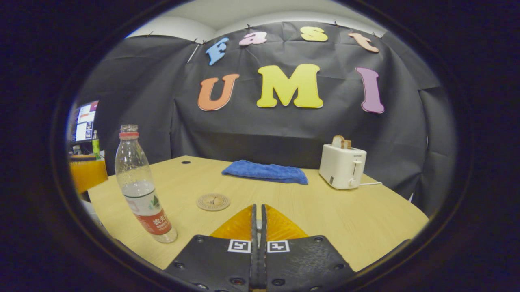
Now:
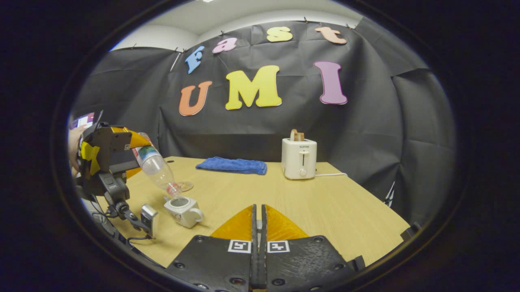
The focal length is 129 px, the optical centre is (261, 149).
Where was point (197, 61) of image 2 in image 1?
[221, 53]
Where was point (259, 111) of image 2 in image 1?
[297, 112]
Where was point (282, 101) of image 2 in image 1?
[323, 104]
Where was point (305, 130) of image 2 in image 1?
[346, 137]
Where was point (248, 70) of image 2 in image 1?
[284, 66]
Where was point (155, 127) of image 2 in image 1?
[168, 121]
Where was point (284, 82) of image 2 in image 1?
[323, 83]
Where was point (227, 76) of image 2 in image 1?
[260, 70]
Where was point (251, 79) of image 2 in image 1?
[288, 76]
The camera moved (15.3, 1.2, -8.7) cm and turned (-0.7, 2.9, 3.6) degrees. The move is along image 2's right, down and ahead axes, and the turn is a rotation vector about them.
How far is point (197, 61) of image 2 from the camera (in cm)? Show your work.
In image 1: (221, 53)
Lens distortion: too large to triangulate
Depth ≈ 81.3 cm
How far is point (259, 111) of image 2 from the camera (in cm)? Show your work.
In image 1: (297, 112)
Lens distortion: too large to triangulate
Depth ≈ 71.5 cm
